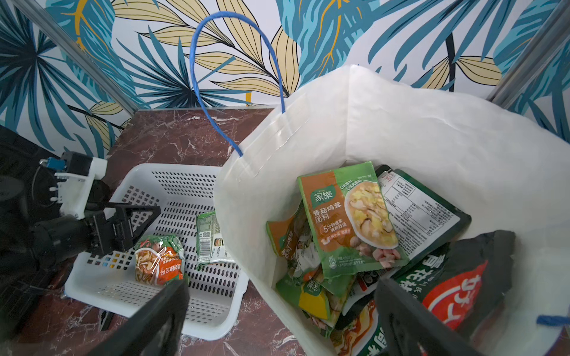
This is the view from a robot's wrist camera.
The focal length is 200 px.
1. The bag at x=476, y=151 stays put; if you carried the packet at x=355, y=239 there, would you move it right or left across the image?
Right
2. As seen in the frame, should the packet at x=355, y=239 be carried up or down to reach the bag at x=476, y=151?
Up
3. In the direction the gripper is pointing, would moving 70 mm leave the fingertips short of the packet at x=355, y=239? Write 1 for yes and 0 for no.
1
